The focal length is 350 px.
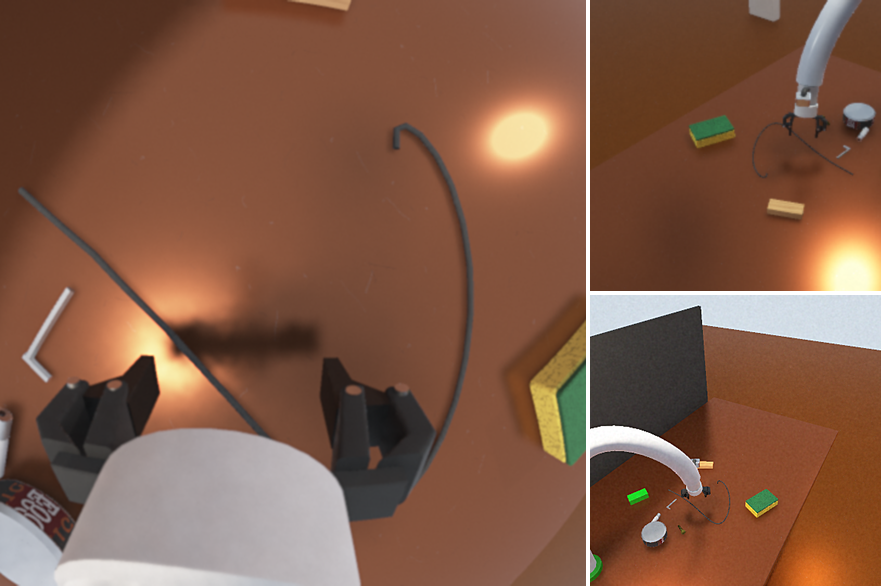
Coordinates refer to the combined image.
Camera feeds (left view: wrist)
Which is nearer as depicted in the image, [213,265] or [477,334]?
[213,265]

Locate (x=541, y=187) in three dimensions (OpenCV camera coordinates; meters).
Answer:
(0.169, -0.070, 0.184)

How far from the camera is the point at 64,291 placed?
0.482 ft

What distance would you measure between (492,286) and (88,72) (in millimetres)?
266

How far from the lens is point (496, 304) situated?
18.2 centimetres

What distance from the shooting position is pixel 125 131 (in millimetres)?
151

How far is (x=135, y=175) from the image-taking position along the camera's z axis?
6.03 inches

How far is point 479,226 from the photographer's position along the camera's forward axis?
0.178 meters

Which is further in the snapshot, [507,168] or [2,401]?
[507,168]

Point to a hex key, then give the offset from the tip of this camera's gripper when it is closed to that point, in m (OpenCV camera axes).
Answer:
(44,334), offset (-0.110, -0.008, 0.026)

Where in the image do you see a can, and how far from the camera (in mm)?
[19,532], 119 mm

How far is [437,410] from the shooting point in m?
0.180

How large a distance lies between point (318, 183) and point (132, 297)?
0.348 ft

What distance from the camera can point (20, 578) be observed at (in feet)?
0.390

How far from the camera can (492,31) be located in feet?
0.577

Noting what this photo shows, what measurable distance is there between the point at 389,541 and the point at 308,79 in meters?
0.286

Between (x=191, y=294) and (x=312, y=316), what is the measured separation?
5.9 centimetres

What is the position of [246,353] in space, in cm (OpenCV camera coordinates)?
(-2.3, 3.0, 16.5)

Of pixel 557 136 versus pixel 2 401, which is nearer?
pixel 2 401
